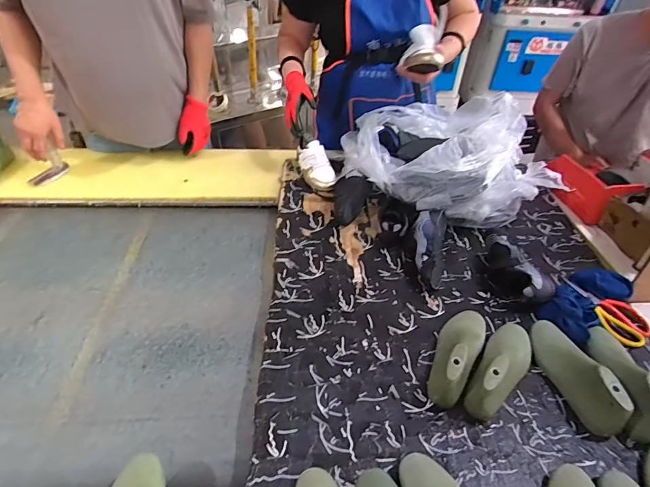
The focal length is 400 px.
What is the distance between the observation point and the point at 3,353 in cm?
76.3

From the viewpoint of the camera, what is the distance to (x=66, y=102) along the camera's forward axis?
1.200 meters

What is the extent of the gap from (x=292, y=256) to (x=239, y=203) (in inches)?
11.78

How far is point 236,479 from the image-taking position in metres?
0.630

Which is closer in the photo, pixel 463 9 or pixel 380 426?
pixel 380 426

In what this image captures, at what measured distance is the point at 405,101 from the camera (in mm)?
1192

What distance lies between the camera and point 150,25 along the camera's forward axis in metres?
1.015

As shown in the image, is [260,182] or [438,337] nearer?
[438,337]

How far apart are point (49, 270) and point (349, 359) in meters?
0.730

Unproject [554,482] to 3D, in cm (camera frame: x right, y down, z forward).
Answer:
(34.2, 35.6, 59.0)

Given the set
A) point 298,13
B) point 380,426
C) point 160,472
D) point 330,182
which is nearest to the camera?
point 160,472

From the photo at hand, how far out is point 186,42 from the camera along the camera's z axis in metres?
1.119

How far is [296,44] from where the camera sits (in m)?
1.201

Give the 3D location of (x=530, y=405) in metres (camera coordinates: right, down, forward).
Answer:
(0.359, 0.283, 0.690)

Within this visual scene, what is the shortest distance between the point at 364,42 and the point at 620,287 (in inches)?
35.14

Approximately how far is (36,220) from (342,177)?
32.26 inches

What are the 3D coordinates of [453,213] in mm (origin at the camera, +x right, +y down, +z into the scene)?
(316, -74, 973)

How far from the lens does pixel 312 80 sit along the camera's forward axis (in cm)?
183.8

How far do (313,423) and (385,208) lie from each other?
1.675 feet

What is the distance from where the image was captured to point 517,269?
2.739 feet

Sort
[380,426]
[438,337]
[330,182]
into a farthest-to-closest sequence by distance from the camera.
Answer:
[330,182] → [438,337] → [380,426]

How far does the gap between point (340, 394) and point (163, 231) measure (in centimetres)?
64.4

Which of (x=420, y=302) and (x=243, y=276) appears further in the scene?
(x=243, y=276)
